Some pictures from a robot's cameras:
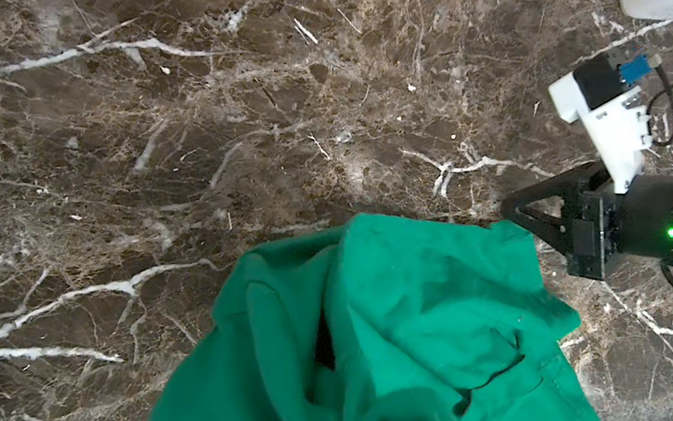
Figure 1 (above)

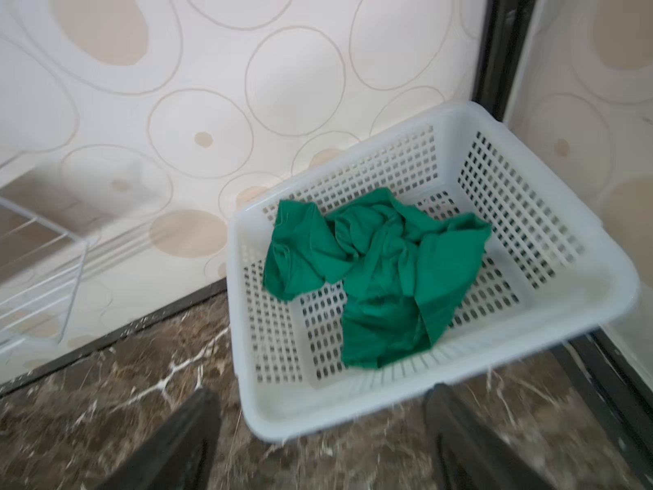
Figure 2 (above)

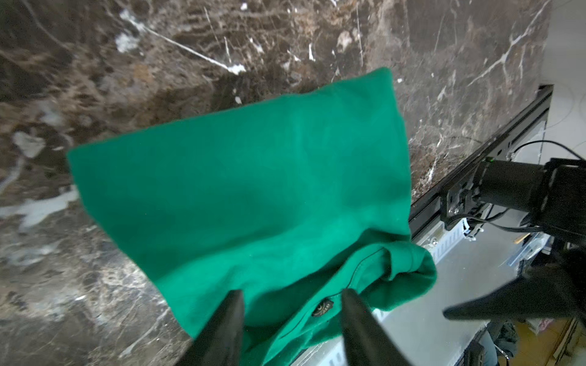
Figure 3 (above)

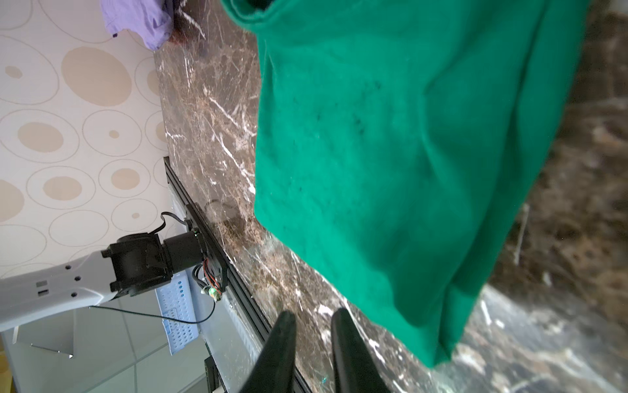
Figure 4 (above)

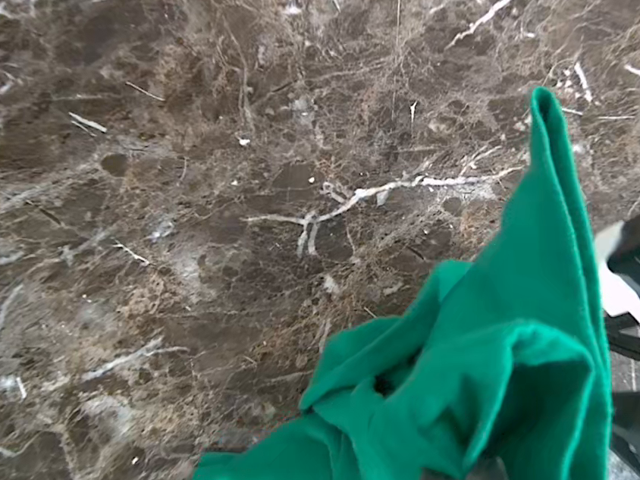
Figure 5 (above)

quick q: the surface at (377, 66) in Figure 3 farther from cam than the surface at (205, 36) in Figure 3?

yes

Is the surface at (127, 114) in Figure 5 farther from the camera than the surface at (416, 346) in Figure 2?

yes

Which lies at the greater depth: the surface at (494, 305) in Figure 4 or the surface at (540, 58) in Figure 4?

the surface at (494, 305) in Figure 4

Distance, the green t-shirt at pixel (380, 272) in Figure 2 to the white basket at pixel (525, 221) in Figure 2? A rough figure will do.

6 inches

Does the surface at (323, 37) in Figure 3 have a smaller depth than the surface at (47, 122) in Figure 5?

yes

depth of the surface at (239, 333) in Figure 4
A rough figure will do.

15 inches

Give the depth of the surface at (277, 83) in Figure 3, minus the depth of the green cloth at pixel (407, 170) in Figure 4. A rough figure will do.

2 inches

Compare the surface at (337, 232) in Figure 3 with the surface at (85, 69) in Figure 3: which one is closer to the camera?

the surface at (85, 69) in Figure 3

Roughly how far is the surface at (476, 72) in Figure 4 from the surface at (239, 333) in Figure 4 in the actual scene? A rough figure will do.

18 inches

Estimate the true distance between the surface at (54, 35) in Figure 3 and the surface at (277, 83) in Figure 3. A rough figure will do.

4 inches

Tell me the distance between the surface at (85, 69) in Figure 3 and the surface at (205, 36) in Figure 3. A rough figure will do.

2 inches

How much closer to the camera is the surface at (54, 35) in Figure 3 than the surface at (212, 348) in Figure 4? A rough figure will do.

23 inches

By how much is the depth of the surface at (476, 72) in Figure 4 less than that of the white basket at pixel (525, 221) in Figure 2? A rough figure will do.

9 inches

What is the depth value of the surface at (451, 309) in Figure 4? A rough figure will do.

4 inches

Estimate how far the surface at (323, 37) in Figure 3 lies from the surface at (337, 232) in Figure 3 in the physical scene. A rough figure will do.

5 inches

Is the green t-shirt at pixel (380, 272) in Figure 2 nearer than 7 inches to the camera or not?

no

